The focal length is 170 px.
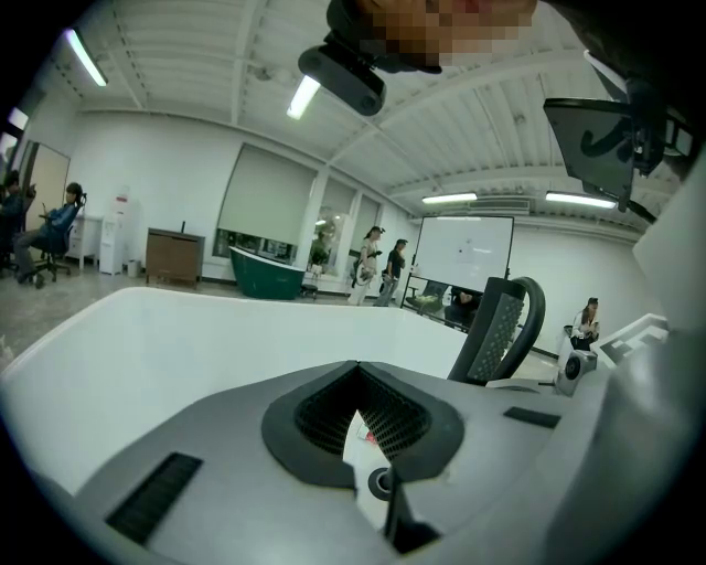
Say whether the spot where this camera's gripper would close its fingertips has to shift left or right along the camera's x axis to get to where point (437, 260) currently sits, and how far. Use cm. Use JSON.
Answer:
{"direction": "right", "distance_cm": 103.3}

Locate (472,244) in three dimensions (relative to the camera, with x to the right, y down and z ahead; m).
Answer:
(1.341, -0.413, 1.657)

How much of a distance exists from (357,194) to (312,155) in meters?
1.347

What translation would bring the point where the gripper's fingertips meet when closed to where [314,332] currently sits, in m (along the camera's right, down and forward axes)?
(-0.183, 0.173, 0.583)

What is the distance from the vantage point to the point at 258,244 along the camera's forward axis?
277.9cm

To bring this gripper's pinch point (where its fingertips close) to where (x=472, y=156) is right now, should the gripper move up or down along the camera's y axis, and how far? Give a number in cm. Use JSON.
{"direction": "up", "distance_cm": 194.3}

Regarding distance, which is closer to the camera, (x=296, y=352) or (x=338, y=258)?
(x=296, y=352)

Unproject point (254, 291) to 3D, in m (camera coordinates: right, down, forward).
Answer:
(-1.482, 0.168, 2.224)

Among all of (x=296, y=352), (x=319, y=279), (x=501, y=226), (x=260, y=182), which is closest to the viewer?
(x=296, y=352)

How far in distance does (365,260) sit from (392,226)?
2.113 m

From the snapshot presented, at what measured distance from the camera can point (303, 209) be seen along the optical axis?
3083 millimetres

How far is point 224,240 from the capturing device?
2.397 metres

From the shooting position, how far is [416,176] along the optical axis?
292.6 centimetres

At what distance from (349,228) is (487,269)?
2.886 m

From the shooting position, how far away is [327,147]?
2594mm

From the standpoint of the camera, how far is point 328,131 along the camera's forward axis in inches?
84.98

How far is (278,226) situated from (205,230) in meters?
1.280

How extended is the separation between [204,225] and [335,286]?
2823 millimetres

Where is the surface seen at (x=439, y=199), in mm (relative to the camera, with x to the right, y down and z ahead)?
(1711, -1656, 2984)

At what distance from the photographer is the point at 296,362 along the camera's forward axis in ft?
2.246

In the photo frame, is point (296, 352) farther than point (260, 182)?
No

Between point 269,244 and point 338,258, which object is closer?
point 269,244

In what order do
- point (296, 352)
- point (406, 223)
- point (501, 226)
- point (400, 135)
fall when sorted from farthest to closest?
point (406, 223)
point (400, 135)
point (501, 226)
point (296, 352)

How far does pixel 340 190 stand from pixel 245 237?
85.56 inches

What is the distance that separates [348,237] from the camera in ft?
12.290

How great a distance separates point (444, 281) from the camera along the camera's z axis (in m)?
1.887

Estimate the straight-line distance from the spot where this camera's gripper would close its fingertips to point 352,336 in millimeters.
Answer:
755
